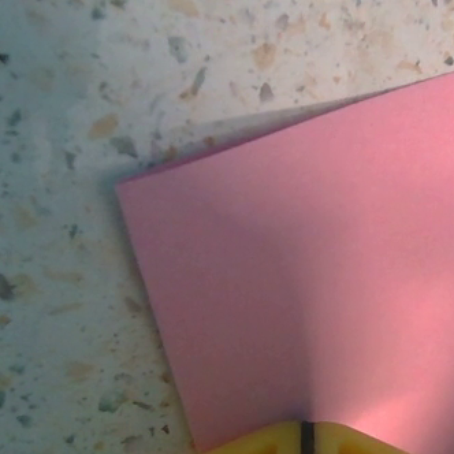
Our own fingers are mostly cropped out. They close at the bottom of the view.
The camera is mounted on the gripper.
Up/down to aim the gripper at the pink sheet @ (365, 267) (camera frame): Up.
the pink sheet @ (365, 267) distance along gripper axis: 0.9 cm.
sideways alignment to the pink sheet @ (365, 267): Right 0.9 cm.
